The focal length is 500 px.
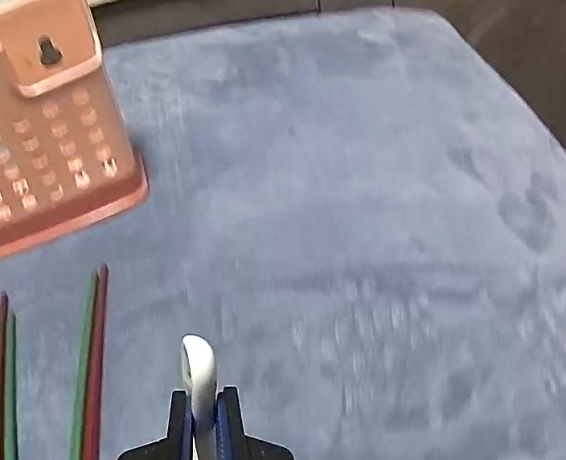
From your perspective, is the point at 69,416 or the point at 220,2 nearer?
the point at 69,416

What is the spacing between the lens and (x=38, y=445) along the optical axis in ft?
0.69

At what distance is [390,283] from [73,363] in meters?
0.18

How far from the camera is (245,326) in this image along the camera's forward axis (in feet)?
0.83

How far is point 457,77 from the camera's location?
0.42 metres

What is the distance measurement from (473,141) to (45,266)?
31.4 centimetres

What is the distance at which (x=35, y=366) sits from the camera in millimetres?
244

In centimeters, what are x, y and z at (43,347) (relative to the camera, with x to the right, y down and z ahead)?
(-13.4, 6.5, 25.2)

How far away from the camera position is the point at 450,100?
39.0 cm

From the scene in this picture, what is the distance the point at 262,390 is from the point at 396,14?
18.05 inches

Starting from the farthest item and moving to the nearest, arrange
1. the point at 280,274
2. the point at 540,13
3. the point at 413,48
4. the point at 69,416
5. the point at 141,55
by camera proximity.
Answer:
1. the point at 540,13
2. the point at 141,55
3. the point at 413,48
4. the point at 280,274
5. the point at 69,416

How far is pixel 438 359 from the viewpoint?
0.23m

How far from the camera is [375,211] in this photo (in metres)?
0.30

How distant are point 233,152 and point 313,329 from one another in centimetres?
16.1

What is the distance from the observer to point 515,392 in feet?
0.70

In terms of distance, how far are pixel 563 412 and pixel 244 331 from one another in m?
0.17

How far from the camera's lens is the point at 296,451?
205 mm

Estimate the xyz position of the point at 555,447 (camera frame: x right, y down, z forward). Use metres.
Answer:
(0.132, 0.095, 0.192)

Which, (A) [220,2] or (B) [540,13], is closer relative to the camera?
(A) [220,2]

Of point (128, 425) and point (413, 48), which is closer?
point (128, 425)

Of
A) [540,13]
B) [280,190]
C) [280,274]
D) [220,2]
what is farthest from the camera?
[540,13]

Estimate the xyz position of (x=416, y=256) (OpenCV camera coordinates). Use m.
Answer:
(0.076, 0.014, 0.277)

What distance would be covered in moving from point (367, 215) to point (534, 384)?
0.461ft
